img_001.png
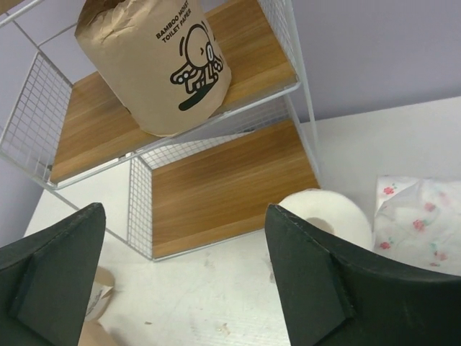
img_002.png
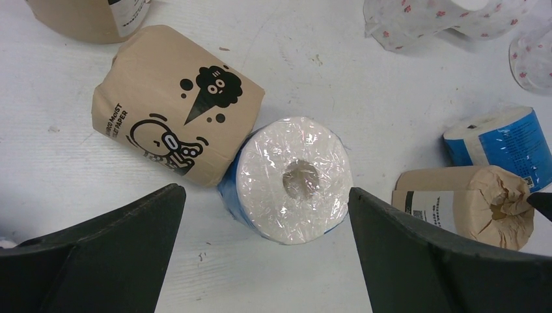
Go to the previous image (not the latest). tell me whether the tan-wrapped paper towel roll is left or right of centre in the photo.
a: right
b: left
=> b
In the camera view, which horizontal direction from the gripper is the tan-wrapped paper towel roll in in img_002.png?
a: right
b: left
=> a
